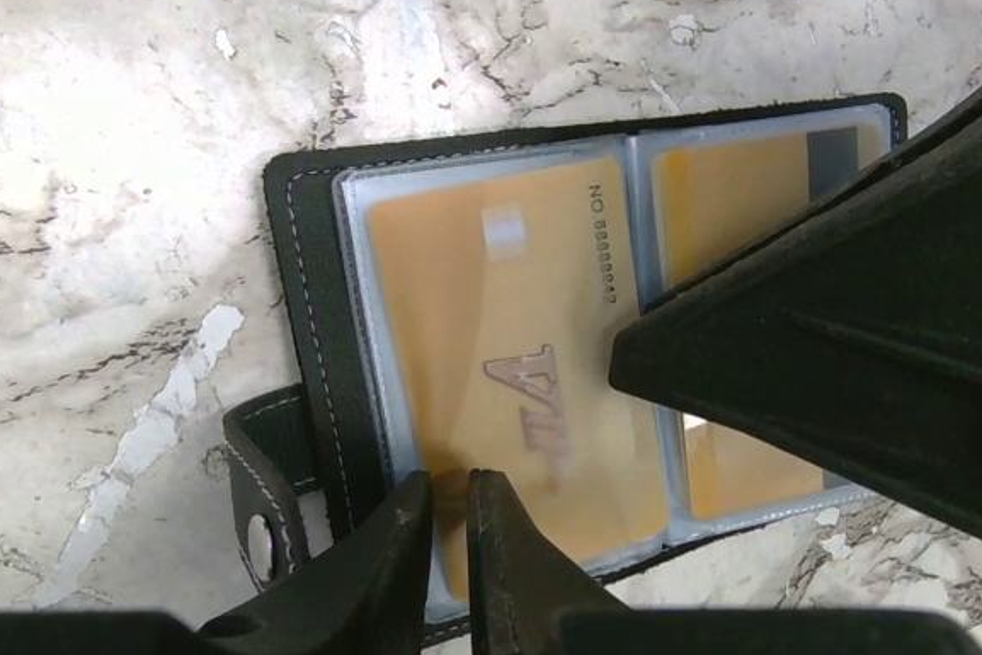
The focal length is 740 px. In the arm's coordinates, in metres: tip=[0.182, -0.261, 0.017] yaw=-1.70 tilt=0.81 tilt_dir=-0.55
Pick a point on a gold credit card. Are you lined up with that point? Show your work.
Gold credit card: at (508, 300)
Where the gripper would land if lowered straight down: (435, 475)
Gap right in the image ≈ 0.012 m
Gap up in the image ≈ 0.037 m
Image right, in the arm's axes = (cos(yaw), sin(yaw)) = (cos(-1.70), sin(-1.70)) = (-0.129, -0.992)
Image up, in the arm's axes = (-sin(yaw), cos(yaw)) = (0.992, -0.129)
Move = gap right · image right + gap up · image up = 0.012 · (-0.129, -0.992) + 0.037 · (0.992, -0.129) = (0.035, -0.017) m
Goal = tip + move = (0.182, -0.261) + (0.035, -0.017) = (0.217, -0.278) m
Distance to move = √(0.035² + (-0.017)²) = 0.039 m
Lined up (within 0.02 m)? 0.039 ≥ 0.02, so no
